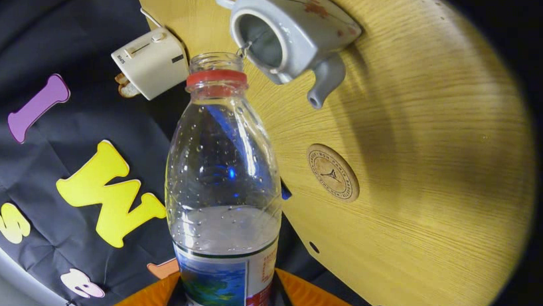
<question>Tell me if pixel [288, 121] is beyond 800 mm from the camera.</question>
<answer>no</answer>
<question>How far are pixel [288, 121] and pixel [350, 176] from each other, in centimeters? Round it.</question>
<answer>My estimate is 14 cm.</answer>
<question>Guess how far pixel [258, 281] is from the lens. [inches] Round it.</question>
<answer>Somewhere near 4 in.</answer>
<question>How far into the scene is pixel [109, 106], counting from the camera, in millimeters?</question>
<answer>About 490 mm.</answer>
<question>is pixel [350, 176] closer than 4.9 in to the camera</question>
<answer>no</answer>
